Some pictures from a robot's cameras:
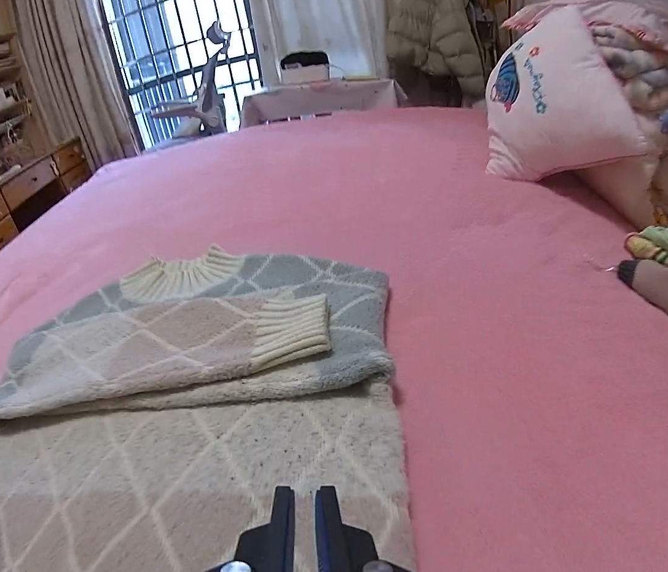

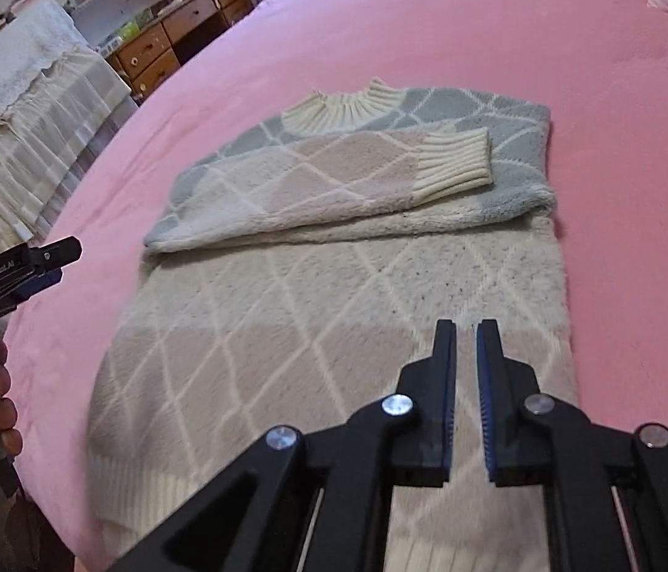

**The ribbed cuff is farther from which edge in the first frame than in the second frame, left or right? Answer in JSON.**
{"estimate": "right"}

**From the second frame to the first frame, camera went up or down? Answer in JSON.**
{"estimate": "up"}

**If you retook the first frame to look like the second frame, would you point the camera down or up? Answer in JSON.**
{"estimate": "down"}

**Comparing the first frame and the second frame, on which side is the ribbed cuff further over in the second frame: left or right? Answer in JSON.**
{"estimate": "right"}

